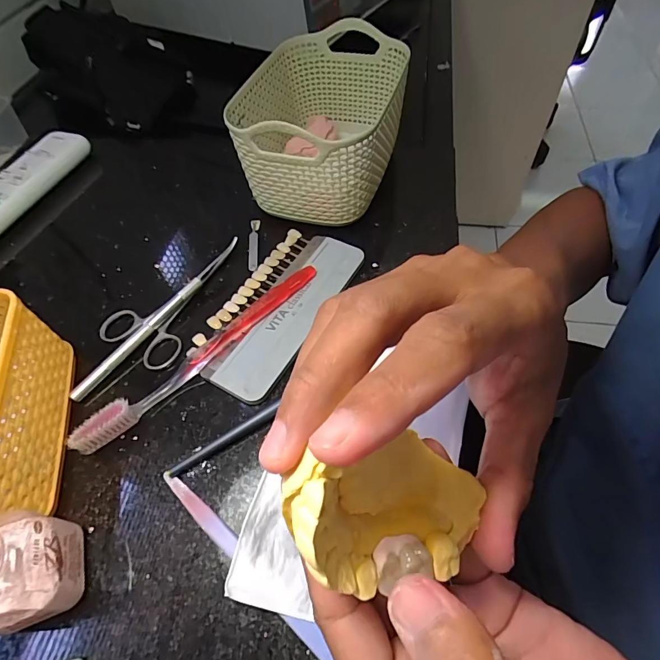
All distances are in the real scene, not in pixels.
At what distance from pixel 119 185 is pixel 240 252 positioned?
0.579ft

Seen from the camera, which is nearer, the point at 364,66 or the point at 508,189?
the point at 364,66

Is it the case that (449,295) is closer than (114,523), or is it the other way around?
(449,295)

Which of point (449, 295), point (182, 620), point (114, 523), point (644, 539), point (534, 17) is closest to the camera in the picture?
point (449, 295)

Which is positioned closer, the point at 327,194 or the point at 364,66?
the point at 327,194

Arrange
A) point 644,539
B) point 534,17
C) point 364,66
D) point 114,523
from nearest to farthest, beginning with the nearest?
point 114,523 < point 644,539 < point 364,66 < point 534,17

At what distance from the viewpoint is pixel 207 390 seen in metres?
0.262

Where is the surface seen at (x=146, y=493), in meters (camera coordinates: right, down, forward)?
(-0.105, 0.093, 0.228)

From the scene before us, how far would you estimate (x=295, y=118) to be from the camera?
404 mm

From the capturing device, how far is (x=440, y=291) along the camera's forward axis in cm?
12.6

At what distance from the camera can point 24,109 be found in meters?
0.539

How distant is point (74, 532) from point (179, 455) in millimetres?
61

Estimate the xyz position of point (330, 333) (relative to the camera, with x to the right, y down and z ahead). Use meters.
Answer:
(0.000, 0.001, 0.111)

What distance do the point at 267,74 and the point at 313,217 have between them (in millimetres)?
133

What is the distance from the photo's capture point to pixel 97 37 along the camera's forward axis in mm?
495

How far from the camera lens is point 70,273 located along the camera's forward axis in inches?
13.08

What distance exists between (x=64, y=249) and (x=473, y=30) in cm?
90.8

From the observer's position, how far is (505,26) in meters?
0.901

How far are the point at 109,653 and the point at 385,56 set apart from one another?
458 millimetres

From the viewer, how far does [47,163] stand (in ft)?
1.289

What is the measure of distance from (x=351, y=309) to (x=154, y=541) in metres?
0.186

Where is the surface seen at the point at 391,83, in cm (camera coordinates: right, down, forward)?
(5.7, -22.8, 37.1)

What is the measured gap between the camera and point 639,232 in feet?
0.921
